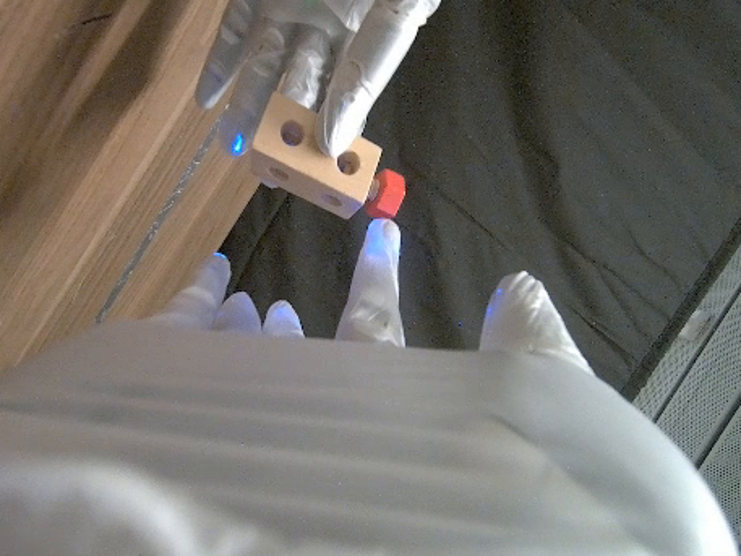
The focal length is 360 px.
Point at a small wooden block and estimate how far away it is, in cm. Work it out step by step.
Location: (287, 161)
Edges: (259, 130), (370, 186)
Size in pixels = sqrt((370 - 259)^2 + (186 - 130)^2) = 124 px
Real size ≈ 6.2 cm
Depth = focal length * real size / size in pixels = 360 * 6.2 / 124 = 18.0 cm
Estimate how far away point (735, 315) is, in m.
1.23
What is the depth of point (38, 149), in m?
0.22
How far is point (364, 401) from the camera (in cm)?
6.5
